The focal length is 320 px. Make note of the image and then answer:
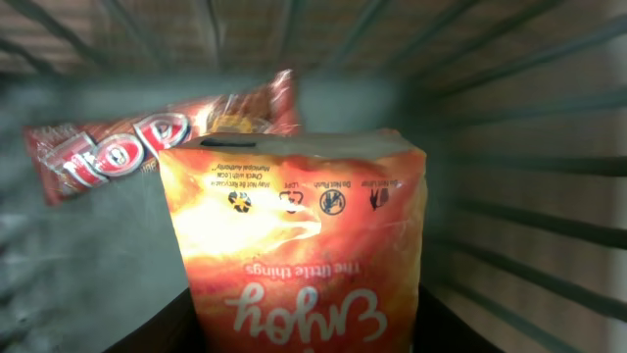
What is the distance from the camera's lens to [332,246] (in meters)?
0.06

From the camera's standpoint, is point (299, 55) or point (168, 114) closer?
point (299, 55)

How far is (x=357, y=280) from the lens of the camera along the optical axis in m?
0.07

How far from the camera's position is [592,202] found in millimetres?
166

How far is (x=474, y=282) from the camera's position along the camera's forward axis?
23.7 cm

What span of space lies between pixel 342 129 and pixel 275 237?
17.9 centimetres

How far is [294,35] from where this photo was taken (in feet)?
0.52

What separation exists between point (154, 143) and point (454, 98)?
208 millimetres

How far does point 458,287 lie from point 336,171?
0.23m

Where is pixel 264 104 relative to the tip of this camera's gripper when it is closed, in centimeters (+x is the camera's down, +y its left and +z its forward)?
(-8.3, 3.4, 12.1)

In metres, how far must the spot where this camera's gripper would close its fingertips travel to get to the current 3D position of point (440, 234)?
0.19

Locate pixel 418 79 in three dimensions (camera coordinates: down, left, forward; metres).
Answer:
(-0.069, -0.073, 0.226)

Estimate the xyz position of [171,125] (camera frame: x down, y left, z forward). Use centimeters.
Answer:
(-3.4, 9.4, 20.7)

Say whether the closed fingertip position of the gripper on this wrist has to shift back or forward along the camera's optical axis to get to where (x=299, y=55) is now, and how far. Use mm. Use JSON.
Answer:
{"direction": "forward", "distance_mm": 88}

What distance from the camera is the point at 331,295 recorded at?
0.07 metres

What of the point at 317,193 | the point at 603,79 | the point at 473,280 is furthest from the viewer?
the point at 473,280

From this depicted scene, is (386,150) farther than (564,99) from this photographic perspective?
No

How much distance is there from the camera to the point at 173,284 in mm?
231

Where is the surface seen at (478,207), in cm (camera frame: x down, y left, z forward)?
(2.3, -12.0, 23.3)

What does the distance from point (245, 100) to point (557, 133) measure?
19.1 centimetres

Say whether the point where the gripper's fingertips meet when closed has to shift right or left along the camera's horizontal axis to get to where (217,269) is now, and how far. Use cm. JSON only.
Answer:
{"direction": "left", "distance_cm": 1.9}

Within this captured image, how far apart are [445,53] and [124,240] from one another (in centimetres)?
24.4

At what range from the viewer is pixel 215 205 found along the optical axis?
0.06 metres

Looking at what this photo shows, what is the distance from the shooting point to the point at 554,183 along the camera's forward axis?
18.4 centimetres

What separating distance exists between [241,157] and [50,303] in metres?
0.25

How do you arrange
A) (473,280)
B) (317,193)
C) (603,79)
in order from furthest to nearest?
(473,280) > (603,79) > (317,193)

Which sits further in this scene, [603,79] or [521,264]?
[521,264]
